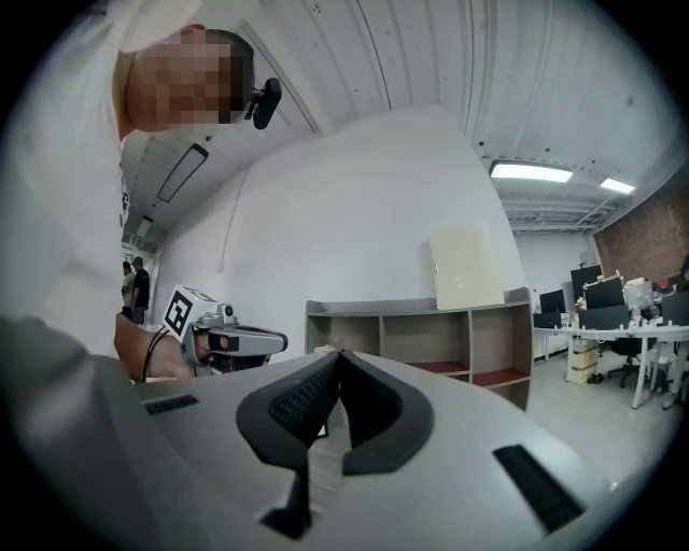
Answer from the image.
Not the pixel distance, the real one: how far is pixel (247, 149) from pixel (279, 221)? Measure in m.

1.217

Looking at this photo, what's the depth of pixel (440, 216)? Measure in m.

0.709

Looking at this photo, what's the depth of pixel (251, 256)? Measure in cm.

109.8

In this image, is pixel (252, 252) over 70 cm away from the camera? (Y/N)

Y

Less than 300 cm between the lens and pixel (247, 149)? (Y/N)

Y

